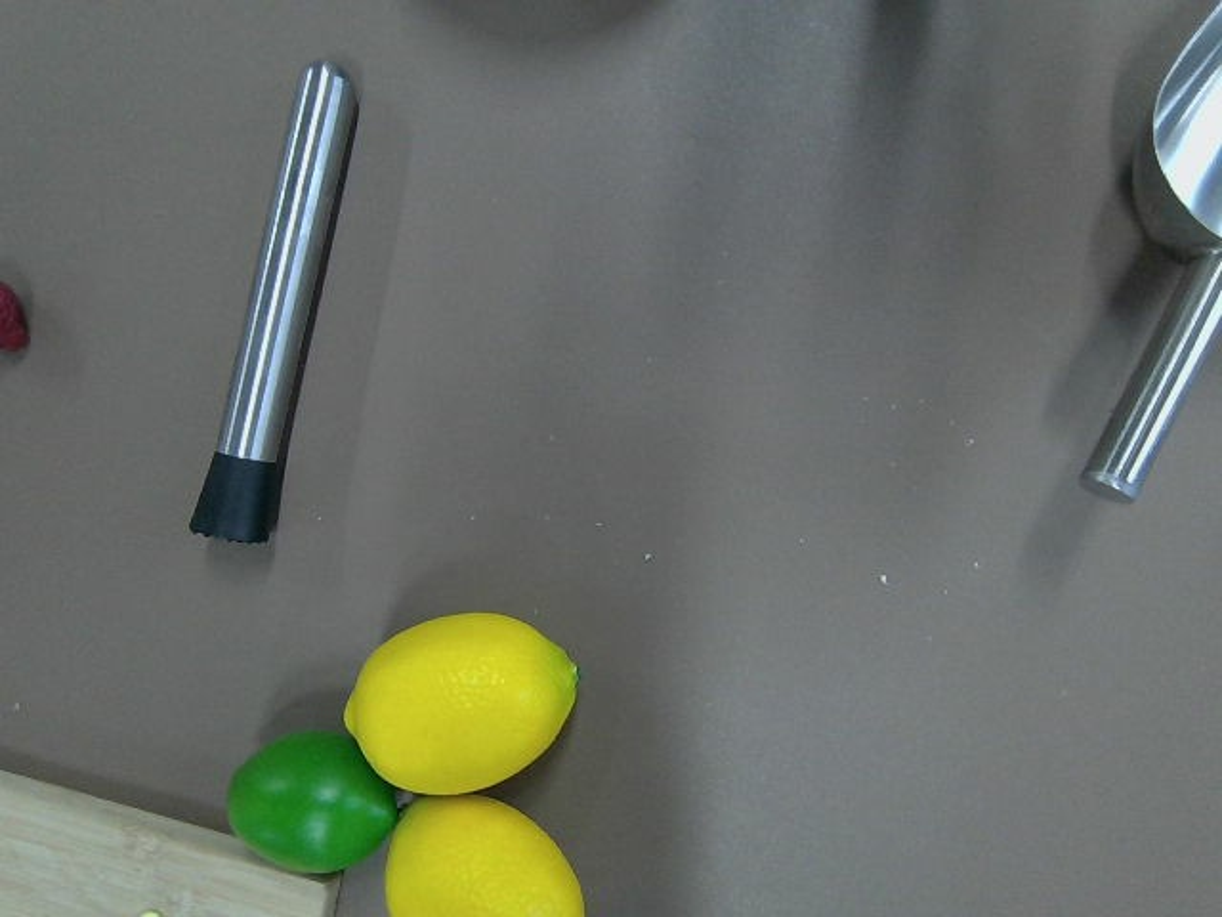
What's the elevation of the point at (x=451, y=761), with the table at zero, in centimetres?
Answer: 5.5
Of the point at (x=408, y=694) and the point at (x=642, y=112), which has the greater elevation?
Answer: point at (x=408, y=694)
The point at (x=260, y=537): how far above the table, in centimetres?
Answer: 1.6
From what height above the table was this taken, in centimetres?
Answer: 37.3
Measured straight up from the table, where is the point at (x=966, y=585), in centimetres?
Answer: 0.0
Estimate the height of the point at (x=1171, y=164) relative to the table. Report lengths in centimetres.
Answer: 3.8
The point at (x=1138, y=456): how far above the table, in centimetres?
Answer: 5.5
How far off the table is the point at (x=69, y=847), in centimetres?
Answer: 1.6
